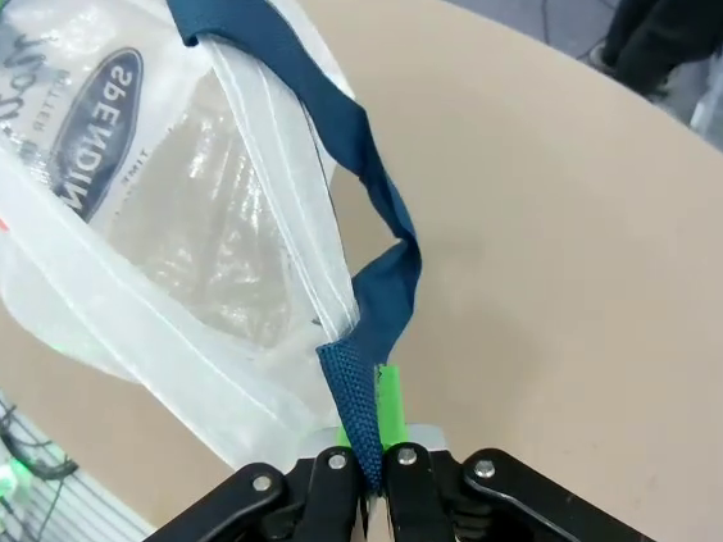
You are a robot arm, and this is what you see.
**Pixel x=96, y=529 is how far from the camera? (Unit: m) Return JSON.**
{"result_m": 0.563}

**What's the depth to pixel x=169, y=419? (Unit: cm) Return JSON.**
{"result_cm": 40.4}

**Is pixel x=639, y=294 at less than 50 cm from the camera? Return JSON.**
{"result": true}

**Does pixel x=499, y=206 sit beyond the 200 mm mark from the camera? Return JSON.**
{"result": true}

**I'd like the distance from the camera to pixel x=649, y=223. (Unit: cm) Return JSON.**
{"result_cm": 36.4}

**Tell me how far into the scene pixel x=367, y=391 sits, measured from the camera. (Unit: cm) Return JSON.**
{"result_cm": 11.5}

